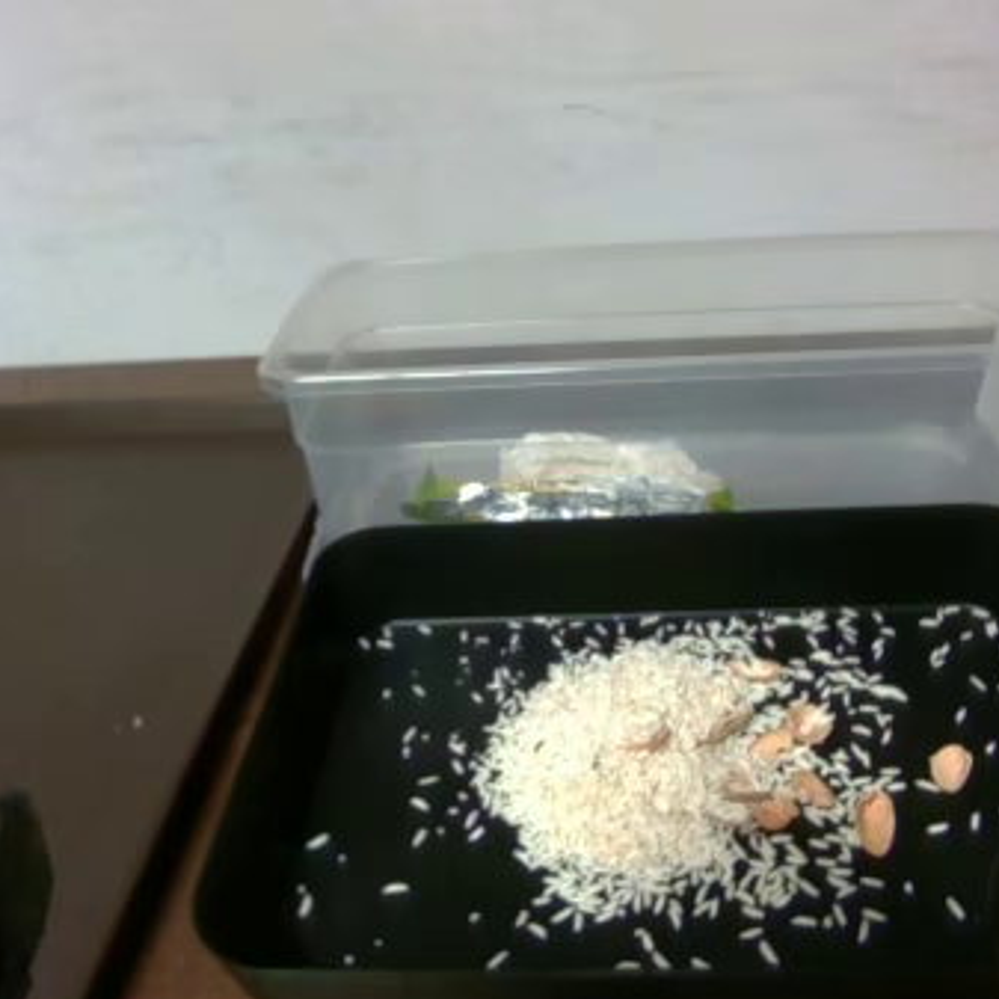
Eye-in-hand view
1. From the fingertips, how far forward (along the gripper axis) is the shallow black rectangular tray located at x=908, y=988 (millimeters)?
84 millimeters or so.
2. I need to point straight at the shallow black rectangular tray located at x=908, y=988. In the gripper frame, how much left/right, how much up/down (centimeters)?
You'd move 9.1 centimeters to the right and 11.5 centimeters down.
